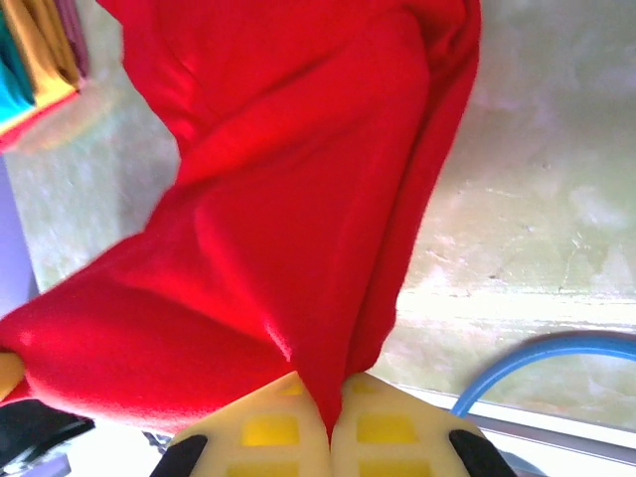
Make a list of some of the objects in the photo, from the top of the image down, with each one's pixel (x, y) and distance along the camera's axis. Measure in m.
- folded purple cloth: [79, 57], 0.374 m
- folded orange cloth: [50, 86], 0.362 m

